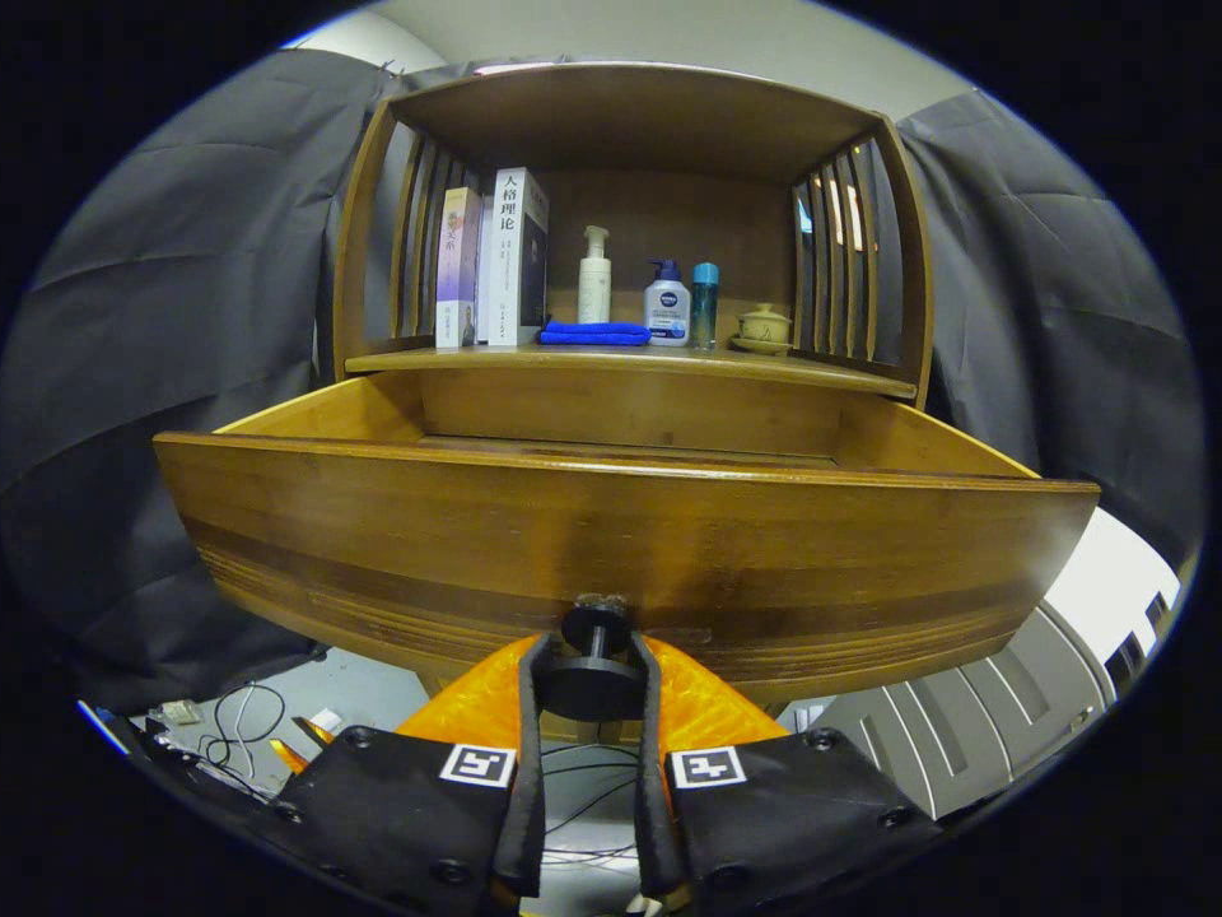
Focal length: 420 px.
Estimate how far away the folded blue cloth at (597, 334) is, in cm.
50.8
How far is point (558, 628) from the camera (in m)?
0.158
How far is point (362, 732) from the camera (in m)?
0.063
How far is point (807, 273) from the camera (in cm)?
52.3
